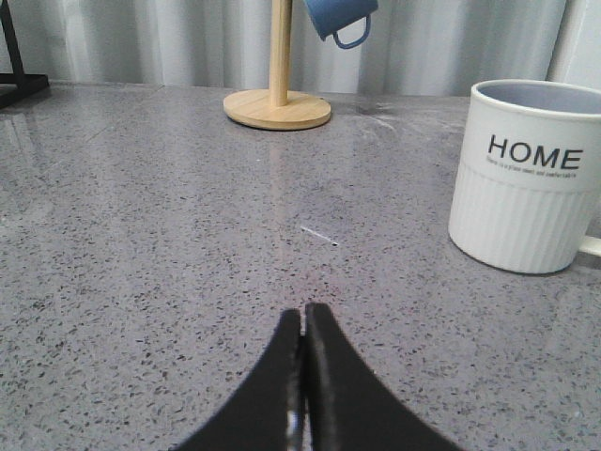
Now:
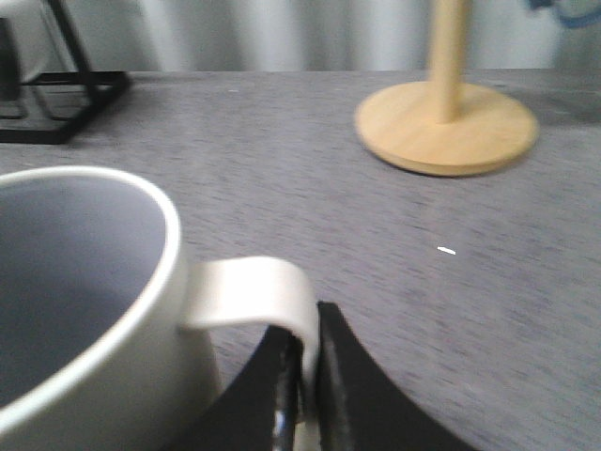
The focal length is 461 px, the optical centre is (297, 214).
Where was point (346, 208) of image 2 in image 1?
[211, 140]
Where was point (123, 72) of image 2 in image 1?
[45, 76]
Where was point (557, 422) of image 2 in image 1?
[307, 200]
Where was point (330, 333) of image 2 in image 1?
on the gripper
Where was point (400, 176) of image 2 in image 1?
[248, 130]
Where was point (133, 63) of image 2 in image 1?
[49, 75]
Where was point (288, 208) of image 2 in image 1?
[173, 140]
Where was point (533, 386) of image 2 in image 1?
[299, 191]
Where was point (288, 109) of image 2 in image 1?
[176, 101]
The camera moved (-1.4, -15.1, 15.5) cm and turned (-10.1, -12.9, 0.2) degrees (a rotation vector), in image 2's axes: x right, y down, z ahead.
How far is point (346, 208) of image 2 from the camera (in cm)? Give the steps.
Match in image 1: (211, 140)
Lens distortion: small
Without the rotation = (211, 140) rotated by (10.1, 12.9, -0.2) degrees = (314, 55)
Disparity in y = 55 − 208 = -153 px
Pixels from centre = 55 − 214 = -159 px
Depth = (focal length × move down − pixels from centre × move ahead) ÷ disparity = (461 × (-15.1) − (-159) × 15.5) ÷ (-153) = (-6961.1 − (-2464.5)) ÷ (-153) = -4496.6 ÷ (-153) = 29.4 cm
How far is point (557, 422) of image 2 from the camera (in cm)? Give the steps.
Match in image 1: (307, 200)
Lens distortion: small
Without the rotation = (307, 200) rotated by (10.1, 12.9, -0.2) degrees = (415, 115)
Disparity in y = 115 − 422 = -307 px
Pixels from centre = 115 − 214 = -99 px
Depth = (focal length × move down − pixels from centre × move ahead) ÷ disparity = (461 × (-15.1) − (-99) × 15.5) ÷ (-307) = (-6961.1 − (-1534.5)) ÷ (-307) = -5426.6 ÷ (-307) = 17.7 cm
